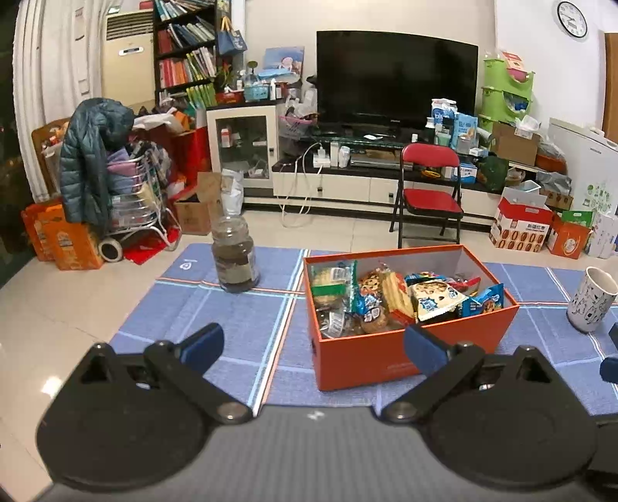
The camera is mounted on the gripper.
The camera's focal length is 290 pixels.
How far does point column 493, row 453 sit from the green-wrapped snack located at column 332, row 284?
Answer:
roughly 0.32 meters
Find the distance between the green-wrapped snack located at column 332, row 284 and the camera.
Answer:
roughly 0.36 meters
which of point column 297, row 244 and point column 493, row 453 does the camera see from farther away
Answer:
point column 297, row 244
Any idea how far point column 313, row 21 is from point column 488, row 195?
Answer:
roughly 1.73 meters
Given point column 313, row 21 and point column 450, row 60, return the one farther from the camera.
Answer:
point column 313, row 21
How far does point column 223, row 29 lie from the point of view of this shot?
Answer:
roughly 1.48 meters
